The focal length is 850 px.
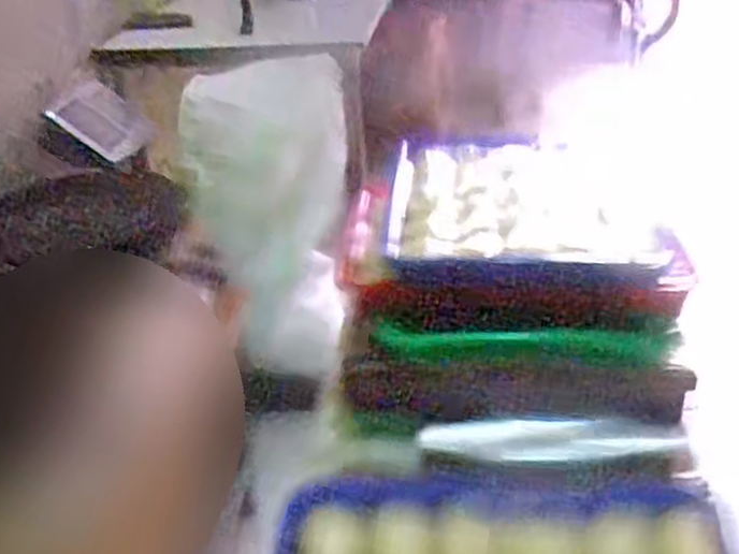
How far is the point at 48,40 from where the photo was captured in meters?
1.498

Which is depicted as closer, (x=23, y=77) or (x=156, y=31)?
(x=23, y=77)

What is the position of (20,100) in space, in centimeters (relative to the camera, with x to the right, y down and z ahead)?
(-59.1, -30.0, 144.5)

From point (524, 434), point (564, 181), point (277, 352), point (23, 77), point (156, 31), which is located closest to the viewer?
point (524, 434)

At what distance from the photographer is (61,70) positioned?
1527 mm

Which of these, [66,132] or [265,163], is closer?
[66,132]

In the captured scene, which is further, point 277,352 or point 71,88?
point 277,352

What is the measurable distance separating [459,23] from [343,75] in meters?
1.198

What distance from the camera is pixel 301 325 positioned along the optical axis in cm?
178.8

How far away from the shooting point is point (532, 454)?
43.11 inches

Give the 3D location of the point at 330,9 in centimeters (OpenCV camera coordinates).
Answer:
(-10.4, -71.3, 225.7)

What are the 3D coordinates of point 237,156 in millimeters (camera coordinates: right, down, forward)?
(-272, -250, 1756)

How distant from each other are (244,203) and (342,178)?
213mm

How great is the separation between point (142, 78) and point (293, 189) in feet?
1.238

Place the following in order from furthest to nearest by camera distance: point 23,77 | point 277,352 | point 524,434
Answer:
point 277,352 → point 23,77 → point 524,434

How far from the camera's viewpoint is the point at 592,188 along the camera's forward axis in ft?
8.889

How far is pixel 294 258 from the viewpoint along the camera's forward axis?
5.811 ft

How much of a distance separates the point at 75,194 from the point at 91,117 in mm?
203

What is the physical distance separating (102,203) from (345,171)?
21.36 inches

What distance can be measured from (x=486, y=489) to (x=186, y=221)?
72.5 centimetres

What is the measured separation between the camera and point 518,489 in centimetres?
110.6

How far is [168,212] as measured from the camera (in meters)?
1.493

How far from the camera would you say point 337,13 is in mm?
2266
